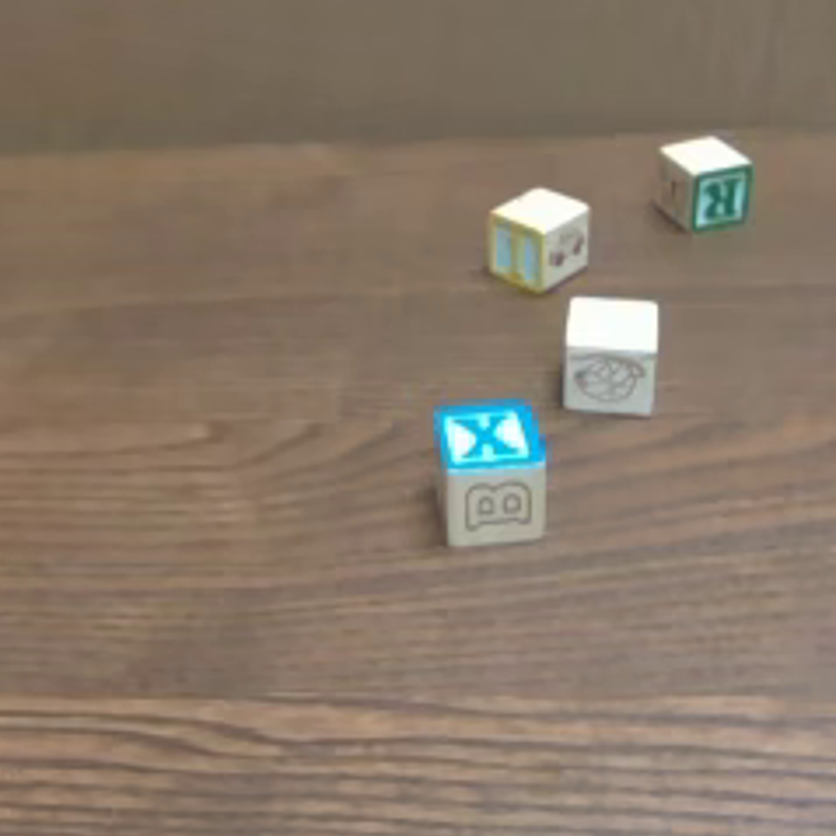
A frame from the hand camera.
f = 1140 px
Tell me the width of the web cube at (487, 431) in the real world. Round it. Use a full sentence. The web cube at (487, 431) measures 3 centimetres across.
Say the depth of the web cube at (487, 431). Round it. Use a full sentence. The camera is separated from the web cube at (487, 431) by 35 centimetres.
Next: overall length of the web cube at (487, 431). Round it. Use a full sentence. Judging from the image, the web cube at (487, 431) is about 4 centimetres long.
